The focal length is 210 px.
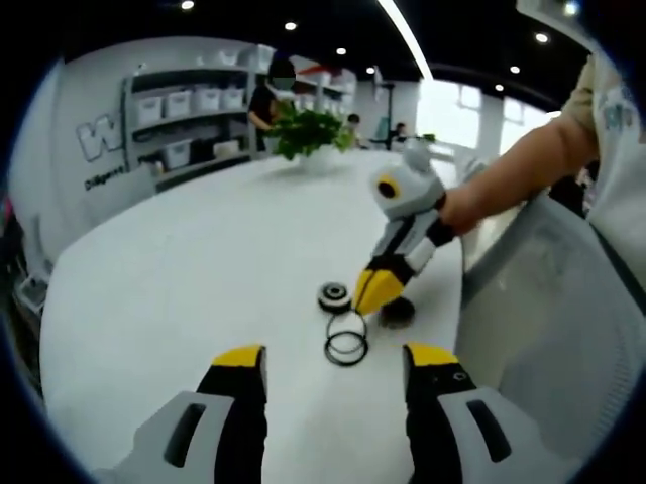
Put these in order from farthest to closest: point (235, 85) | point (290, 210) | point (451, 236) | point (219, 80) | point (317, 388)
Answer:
point (235, 85)
point (219, 80)
point (290, 210)
point (451, 236)
point (317, 388)

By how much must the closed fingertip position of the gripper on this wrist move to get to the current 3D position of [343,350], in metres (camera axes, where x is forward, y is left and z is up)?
(0.097, -0.012, -0.053)

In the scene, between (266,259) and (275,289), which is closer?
(275,289)

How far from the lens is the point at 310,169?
0.87m

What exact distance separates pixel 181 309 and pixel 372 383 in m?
0.27

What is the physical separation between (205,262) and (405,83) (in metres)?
5.50

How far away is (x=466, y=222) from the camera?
227 millimetres

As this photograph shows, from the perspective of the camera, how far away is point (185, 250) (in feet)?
1.21

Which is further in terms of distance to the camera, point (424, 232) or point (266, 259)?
point (266, 259)

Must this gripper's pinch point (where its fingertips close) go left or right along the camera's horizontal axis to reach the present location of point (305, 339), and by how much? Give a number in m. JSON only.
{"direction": "left", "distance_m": 0.031}

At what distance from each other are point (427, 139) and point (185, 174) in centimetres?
389.8

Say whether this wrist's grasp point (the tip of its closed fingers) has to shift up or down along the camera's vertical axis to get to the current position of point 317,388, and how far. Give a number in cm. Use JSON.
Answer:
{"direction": "down", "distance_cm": 7.8}

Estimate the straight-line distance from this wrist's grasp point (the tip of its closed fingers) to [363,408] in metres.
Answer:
0.10

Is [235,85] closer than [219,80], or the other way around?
[219,80]

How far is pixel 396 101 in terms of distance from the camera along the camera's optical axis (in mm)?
3974

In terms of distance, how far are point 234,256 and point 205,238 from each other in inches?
4.74

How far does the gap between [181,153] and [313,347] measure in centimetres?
234.8

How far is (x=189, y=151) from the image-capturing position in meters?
1.73

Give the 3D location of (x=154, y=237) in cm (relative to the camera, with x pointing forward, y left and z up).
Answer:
(41.7, 44.9, 2.6)

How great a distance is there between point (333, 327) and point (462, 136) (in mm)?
5225

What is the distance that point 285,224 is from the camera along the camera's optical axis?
18.17 inches

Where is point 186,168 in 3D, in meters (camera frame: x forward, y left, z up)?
(1.631, 1.382, 0.759)

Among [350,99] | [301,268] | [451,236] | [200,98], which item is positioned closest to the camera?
[451,236]

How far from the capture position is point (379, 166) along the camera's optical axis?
1.05 metres

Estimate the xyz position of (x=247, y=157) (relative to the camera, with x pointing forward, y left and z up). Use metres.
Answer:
(2.523, 1.084, 1.190)

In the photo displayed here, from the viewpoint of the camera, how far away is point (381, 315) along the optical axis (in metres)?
0.25

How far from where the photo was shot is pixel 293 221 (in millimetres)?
477
